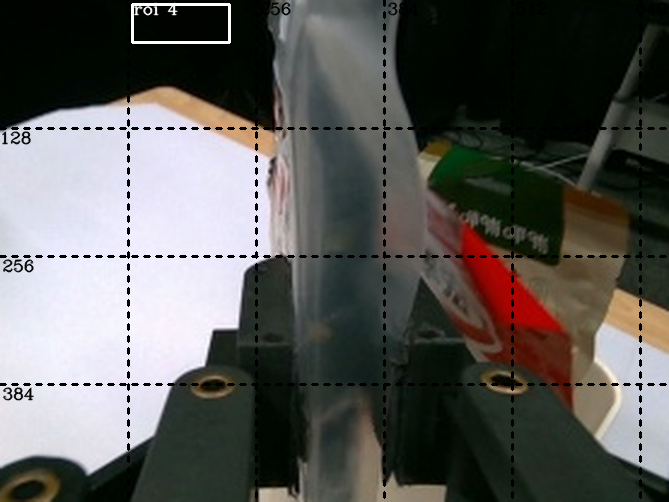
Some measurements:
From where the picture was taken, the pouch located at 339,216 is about 69 mm away.
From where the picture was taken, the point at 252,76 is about 1678 mm away.
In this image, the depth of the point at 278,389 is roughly 79 mm.
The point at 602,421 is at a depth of 249 mm.
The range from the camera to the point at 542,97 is 2064 mm.
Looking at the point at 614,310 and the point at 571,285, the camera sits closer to the point at 571,285.
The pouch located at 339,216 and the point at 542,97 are 2213 mm apart.
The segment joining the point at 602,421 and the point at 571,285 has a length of 63 mm.
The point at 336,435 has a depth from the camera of 80 mm.
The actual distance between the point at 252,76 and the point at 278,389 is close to 1721 mm.
